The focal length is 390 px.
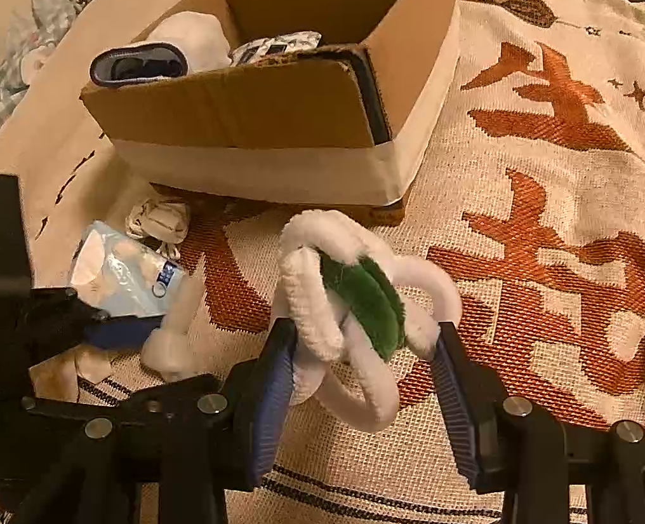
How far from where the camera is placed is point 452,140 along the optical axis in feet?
0.804

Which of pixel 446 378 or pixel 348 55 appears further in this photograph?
pixel 348 55

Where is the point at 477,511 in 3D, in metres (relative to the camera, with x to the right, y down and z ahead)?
(0.069, 0.121, 0.148)

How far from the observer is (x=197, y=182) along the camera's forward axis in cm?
24.5

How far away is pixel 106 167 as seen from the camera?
1.154ft

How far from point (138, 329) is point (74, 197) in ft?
0.708

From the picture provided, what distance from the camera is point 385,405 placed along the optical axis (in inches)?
4.67

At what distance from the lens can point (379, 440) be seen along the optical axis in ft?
0.563

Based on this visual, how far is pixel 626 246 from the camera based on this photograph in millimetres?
179

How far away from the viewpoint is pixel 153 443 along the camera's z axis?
7.2cm

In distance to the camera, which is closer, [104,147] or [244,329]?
[244,329]

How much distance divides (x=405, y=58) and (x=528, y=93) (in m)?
0.161

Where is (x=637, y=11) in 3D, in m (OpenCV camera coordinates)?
(0.371, -0.295, 0.277)

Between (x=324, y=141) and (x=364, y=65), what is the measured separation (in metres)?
0.046

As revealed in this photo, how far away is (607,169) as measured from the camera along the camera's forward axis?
0.684ft

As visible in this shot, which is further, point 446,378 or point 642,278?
point 642,278

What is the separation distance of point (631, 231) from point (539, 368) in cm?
10.9

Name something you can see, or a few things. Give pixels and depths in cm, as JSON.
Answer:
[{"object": "cardboard box", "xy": [263, 114], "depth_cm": 16.7}]
